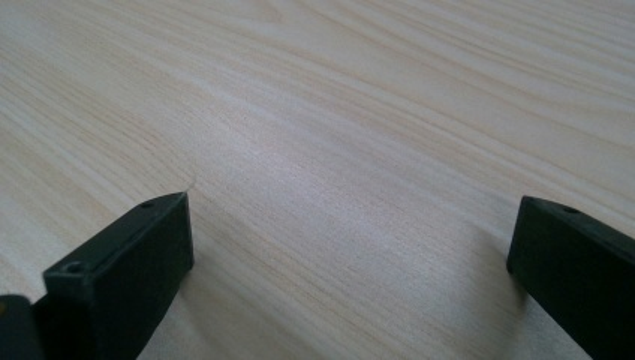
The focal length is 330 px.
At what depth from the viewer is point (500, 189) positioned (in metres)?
0.107

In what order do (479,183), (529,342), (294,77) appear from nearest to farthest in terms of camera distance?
(529,342), (479,183), (294,77)

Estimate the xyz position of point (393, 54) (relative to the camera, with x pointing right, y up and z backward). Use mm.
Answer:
(32, 52, -136)

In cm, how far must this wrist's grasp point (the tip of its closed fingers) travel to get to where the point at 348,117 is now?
3.1

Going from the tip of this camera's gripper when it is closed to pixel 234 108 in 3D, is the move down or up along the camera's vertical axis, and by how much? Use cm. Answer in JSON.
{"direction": "up", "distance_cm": 3.3}

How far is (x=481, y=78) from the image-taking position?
0.425 feet

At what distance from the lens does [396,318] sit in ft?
0.292

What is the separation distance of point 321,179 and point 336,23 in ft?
0.257

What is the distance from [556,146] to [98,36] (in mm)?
189

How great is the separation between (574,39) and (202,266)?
174mm

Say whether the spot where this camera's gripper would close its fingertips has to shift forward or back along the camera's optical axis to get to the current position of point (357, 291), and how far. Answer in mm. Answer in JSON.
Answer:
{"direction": "back", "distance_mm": 20}

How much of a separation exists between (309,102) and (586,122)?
0.103 m

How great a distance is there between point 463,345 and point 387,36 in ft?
0.392

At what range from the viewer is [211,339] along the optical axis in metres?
0.087

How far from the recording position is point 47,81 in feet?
0.421

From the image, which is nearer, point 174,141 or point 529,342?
point 529,342

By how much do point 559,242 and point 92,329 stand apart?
0.087 m

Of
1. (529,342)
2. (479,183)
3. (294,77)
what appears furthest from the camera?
(294,77)

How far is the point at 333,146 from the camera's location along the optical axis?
0.377 feet

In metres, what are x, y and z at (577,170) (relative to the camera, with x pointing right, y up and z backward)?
(0.089, 0.003, -0.110)

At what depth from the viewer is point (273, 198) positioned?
10.6 centimetres

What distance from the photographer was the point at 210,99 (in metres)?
0.124

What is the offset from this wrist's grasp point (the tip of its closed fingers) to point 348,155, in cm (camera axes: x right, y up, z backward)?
(0.2, 1.5, -0.1)

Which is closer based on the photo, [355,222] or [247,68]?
[355,222]

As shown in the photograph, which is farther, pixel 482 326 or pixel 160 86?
pixel 160 86

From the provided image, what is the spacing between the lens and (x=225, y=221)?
0.102 m

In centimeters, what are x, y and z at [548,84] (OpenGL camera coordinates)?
(9.2, 3.8, -12.8)
